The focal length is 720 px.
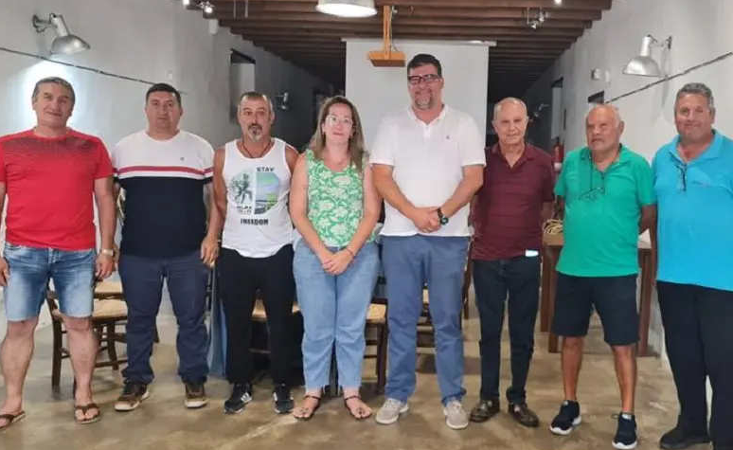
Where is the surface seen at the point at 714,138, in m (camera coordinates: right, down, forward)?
(1.42, -0.35, 2.90)

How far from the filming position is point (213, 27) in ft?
27.6

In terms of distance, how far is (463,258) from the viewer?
326 cm

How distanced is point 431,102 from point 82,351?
1.97 metres

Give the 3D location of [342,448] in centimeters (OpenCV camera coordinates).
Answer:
(-10, 95, 307)

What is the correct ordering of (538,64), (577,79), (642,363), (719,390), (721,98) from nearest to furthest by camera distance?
(719,390) < (721,98) < (642,363) < (577,79) < (538,64)

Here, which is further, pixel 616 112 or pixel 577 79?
pixel 577 79

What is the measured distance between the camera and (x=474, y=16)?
295 inches

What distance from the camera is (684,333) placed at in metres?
3.01

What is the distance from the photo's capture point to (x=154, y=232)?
3.33 metres

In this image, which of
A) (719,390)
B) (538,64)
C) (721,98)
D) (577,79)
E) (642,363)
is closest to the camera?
(719,390)

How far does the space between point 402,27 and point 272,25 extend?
1.54 m

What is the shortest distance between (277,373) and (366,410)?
0.46m

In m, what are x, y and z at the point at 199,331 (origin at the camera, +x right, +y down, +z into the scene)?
(-0.82, 0.52, 3.52)

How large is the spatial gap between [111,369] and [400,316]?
192 cm

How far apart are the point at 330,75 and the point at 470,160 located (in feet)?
39.0

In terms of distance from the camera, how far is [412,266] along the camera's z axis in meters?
3.24

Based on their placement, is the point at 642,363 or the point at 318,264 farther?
the point at 642,363

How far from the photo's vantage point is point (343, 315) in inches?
131

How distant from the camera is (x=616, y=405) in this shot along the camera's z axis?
3680mm

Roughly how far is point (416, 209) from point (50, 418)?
77.4 inches

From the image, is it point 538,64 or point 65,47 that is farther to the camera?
point 538,64

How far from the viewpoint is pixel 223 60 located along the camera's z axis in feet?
29.7
